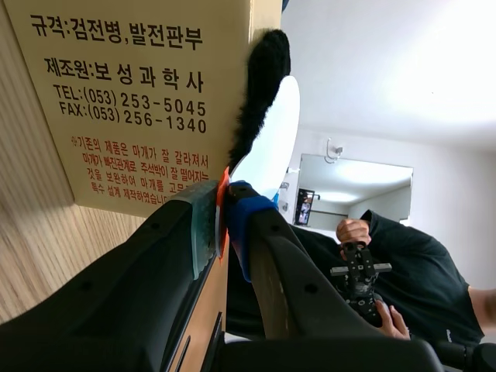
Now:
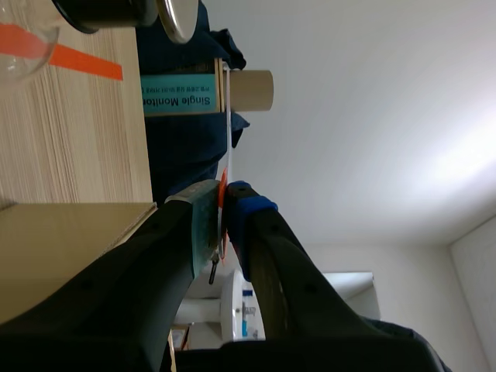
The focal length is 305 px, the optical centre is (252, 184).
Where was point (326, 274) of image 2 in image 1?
[365, 164]
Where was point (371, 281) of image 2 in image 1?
[409, 179]
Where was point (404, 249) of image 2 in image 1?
[455, 151]
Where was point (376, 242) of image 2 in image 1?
[427, 140]
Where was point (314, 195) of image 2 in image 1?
[377, 72]
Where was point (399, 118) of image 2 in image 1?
out of view
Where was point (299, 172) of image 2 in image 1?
[369, 39]
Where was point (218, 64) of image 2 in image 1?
out of view
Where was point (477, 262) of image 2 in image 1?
out of view
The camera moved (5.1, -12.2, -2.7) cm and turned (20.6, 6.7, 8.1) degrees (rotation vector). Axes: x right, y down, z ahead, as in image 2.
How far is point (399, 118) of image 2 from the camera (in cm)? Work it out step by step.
Match in image 1: out of view, so can't triangulate
Depth by eye ≈ 122.3 cm
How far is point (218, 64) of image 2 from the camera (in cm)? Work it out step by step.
Match in image 1: out of view, so can't triangulate
Depth by eye ≈ 52.8 cm
